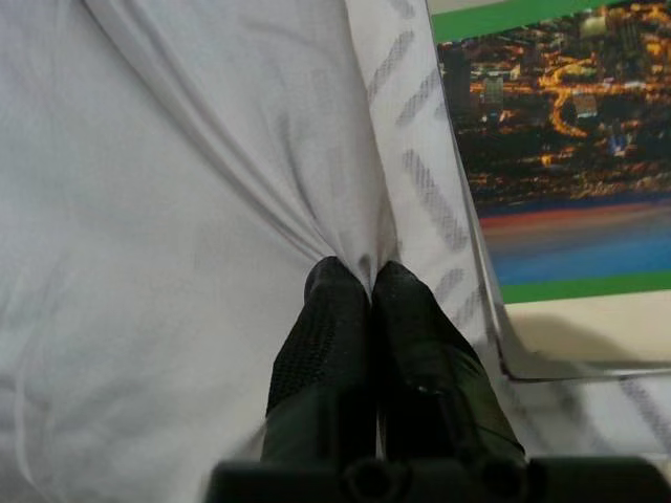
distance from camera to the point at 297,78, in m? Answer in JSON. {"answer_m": 0.102}
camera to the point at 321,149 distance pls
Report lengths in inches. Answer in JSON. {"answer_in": 4.0}
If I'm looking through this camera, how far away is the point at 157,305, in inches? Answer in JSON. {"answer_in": 4.7}
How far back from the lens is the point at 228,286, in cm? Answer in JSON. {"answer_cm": 11.4}
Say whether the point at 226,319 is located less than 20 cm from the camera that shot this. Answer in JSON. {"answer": true}
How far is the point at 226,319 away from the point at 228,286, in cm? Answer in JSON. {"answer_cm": 0.9}
